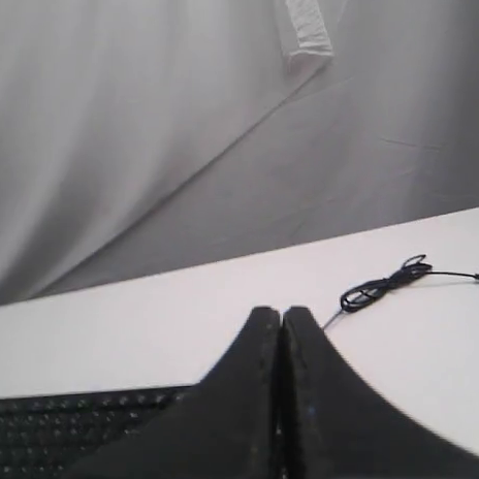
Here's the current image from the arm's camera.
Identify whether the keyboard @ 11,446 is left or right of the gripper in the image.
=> Pretty sure it's left.
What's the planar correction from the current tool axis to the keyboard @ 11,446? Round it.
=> You'd move 9 in to the left and 11 in down.
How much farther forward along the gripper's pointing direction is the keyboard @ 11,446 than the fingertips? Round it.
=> 10 in in the pointing direction.
